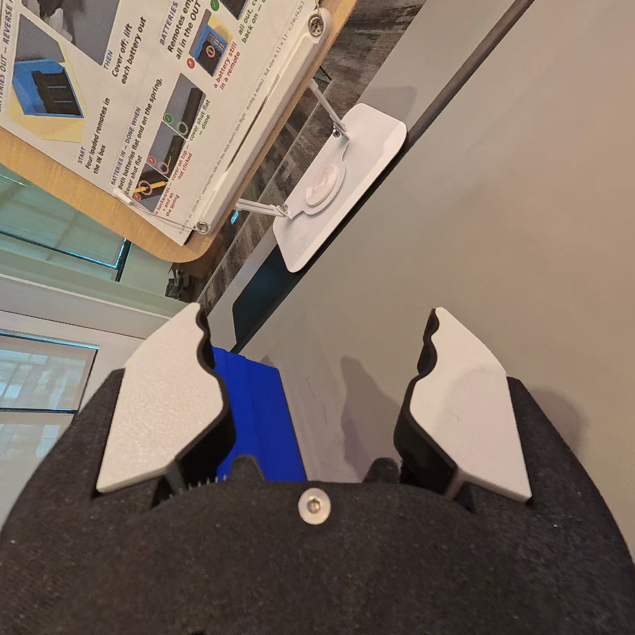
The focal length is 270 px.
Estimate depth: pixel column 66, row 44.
Somewhere near 21.6 centimetres.
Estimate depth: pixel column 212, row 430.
Somewhere near 6.7 centimetres.
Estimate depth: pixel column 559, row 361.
Somewhere near 15.4 centimetres.
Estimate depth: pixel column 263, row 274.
Somewhere near 46.4 centimetres.
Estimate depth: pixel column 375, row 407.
Somewhere near 23.4 centimetres.
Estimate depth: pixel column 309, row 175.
Somewhere near 43.4 centimetres.
